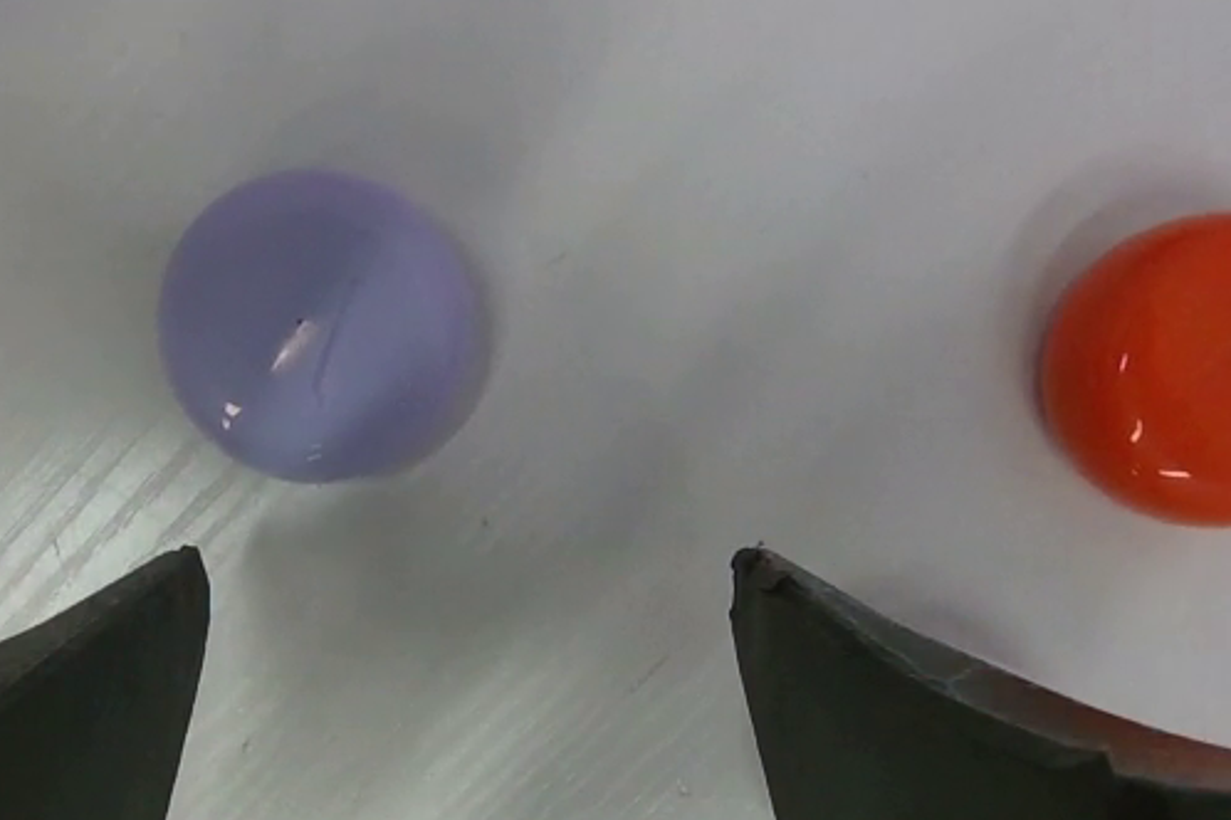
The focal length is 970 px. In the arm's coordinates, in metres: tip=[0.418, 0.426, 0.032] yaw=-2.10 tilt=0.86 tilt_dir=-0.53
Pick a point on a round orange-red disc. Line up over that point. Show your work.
Round orange-red disc: at (1158, 344)
Spot straight below the gripper: (468, 555)
Offset right in the image ≈ 0.103 m
Offset up in the image ≈ 0.035 m
Image right, in the arm's axes = (cos(yaw), sin(yaw)) = (cos(-2.10), sin(-2.10)) = (-0.505, -0.863)
Image up, in the arm's axes = (-sin(yaw), cos(yaw)) = (0.863, -0.505)
Move = offset right × image right + offset up × image up = 0.103 × (-0.505, -0.863) + 0.035 × (0.863, -0.505) = (-0.022, -0.107) m
New position = tip + move = (0.418, 0.426) + (-0.022, -0.107) = (0.396, 0.319) m
Length of the move = √((-0.022)² + (-0.107)²) = 0.109 m
Already lined up (within 0.02 m)? 0.109 ≥ 0.02, so no
